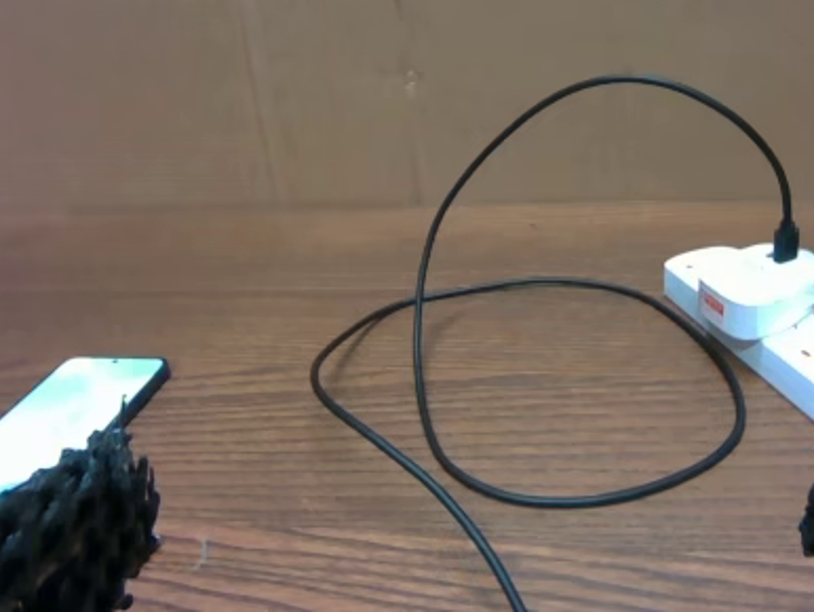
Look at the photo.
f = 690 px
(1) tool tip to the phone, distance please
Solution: 40.2 centimeters.
